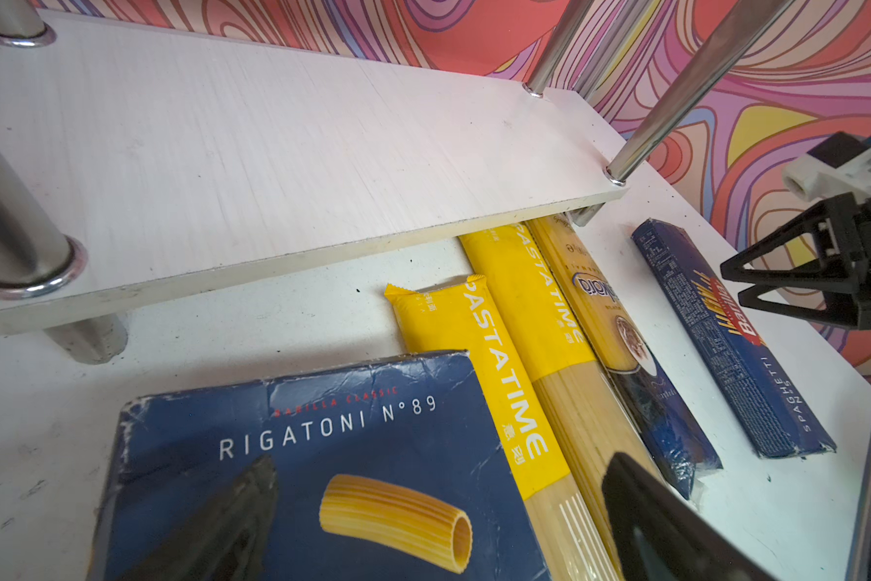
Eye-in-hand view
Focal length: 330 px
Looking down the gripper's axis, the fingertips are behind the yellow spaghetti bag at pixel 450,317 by 0.141 m.
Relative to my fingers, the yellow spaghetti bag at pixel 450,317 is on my right.
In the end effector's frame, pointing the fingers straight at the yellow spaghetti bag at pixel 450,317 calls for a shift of 0.011 m right and 0.036 m down.
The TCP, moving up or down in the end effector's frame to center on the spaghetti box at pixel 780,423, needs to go 0.155 m down.
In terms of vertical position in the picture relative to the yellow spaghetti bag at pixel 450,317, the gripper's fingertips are further down.
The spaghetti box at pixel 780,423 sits 0.389 m from the gripper's fingertips.
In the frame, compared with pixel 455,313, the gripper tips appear lower.
